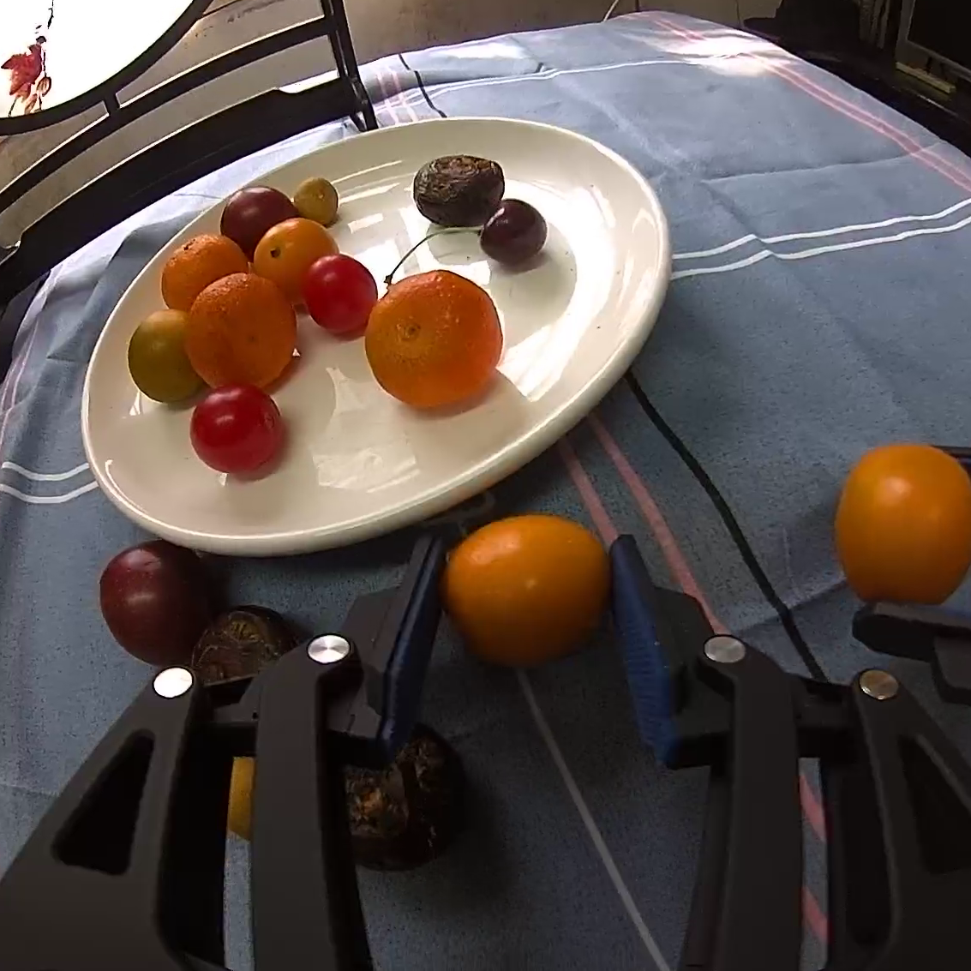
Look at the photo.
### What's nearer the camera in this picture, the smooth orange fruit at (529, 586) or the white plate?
the smooth orange fruit

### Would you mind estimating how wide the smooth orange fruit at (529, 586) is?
~3.7 cm

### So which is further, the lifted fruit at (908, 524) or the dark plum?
the dark plum

